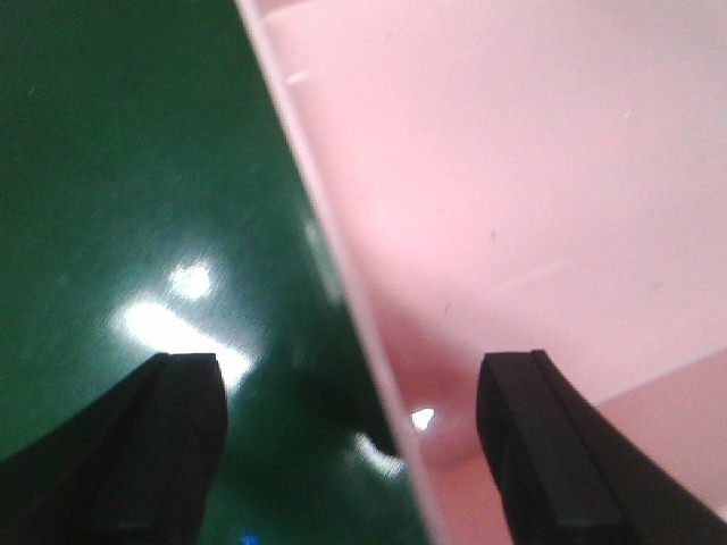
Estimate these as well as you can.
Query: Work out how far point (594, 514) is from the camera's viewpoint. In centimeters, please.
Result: around 7.0 centimeters
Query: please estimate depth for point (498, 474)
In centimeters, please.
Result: around 10.0 centimeters
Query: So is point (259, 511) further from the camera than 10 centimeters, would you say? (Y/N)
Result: Y
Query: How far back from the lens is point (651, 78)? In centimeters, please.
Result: around 27.2 centimeters
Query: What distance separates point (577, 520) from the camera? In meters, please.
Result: around 0.070 meters
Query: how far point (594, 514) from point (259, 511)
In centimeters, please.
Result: around 19.2 centimeters
